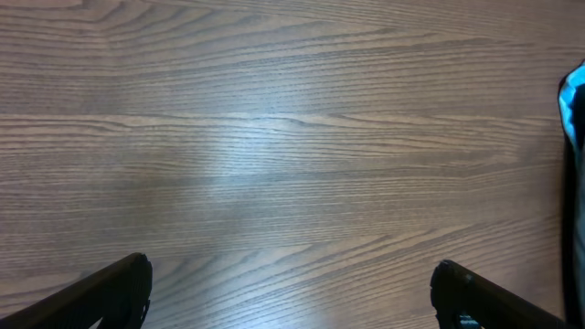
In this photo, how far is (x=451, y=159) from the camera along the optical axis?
434 mm

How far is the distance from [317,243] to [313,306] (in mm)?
80

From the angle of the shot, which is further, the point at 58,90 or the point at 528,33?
the point at 528,33

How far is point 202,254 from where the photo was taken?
1.108 ft

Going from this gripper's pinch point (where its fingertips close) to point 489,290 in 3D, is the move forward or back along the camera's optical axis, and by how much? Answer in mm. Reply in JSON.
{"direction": "back", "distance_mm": 24}

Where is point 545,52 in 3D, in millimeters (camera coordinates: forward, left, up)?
(487, -417, 187)

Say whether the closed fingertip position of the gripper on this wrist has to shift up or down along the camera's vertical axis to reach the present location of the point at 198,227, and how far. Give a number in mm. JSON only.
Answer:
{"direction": "down", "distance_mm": 36}

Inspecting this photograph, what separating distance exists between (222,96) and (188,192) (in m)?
0.116

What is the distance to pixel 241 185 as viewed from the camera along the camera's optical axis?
350 millimetres

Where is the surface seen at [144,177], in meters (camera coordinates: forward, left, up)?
(0.321, 0.161, -0.013)

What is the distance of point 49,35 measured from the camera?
297 millimetres

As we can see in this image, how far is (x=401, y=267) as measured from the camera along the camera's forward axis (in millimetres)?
411

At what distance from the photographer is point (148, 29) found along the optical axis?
0.322 m

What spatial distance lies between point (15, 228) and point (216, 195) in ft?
0.633

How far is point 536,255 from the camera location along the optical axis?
0.482 metres

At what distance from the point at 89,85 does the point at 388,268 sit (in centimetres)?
42.1

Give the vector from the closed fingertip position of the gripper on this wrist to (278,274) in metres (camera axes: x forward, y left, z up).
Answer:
(0.267, 0.018, -0.100)

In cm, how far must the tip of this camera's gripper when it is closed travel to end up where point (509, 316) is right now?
5.7

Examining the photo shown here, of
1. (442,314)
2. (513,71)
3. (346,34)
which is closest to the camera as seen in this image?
(442,314)

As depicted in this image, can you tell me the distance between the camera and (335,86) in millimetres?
383

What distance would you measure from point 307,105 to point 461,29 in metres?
0.274

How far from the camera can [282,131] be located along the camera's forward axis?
364 mm

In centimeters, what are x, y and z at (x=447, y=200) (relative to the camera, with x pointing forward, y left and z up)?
(43.2, -22.5, -5.2)

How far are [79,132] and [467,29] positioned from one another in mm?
531

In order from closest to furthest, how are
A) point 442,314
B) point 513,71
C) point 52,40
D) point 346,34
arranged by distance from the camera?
point 442,314
point 52,40
point 346,34
point 513,71

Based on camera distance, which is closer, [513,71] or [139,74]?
[139,74]

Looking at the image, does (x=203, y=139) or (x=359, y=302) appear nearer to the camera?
(x=203, y=139)
